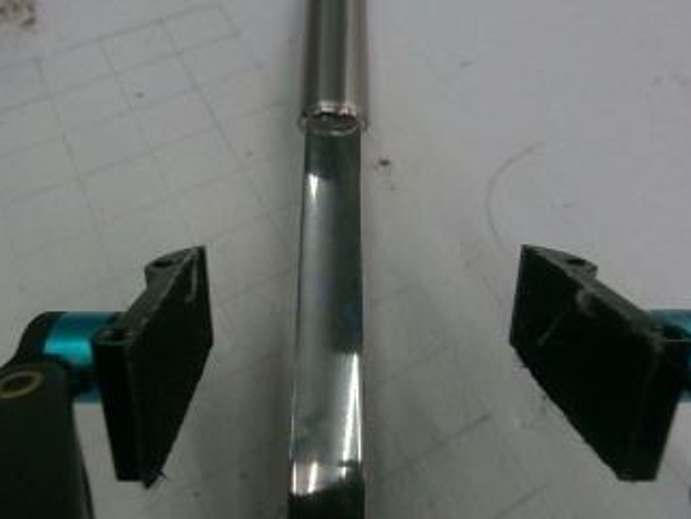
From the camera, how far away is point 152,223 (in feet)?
0.45

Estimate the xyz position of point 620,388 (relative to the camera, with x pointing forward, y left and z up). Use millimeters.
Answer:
(72, -41, -19)

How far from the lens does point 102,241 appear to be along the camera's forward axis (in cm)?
13.4

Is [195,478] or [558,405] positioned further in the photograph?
[195,478]

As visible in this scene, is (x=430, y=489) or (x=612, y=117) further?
(x=612, y=117)

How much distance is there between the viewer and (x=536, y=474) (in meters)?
0.12

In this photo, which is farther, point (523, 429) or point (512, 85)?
point (512, 85)

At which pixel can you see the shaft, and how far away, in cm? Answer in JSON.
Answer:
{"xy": [327, 269], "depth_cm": 12.0}

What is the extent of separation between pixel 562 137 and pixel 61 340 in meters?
0.16

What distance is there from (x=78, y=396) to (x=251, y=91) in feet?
0.41

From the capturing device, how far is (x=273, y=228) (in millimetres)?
140

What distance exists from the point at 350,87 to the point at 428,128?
0.03 meters

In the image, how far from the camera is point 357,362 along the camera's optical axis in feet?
0.37

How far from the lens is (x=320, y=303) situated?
0.12 meters

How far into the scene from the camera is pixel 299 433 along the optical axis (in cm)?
10.4

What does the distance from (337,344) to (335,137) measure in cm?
6.1

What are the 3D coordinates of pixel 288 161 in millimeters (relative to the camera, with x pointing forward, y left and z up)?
(152, 19, 32)

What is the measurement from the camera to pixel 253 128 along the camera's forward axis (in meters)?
0.16
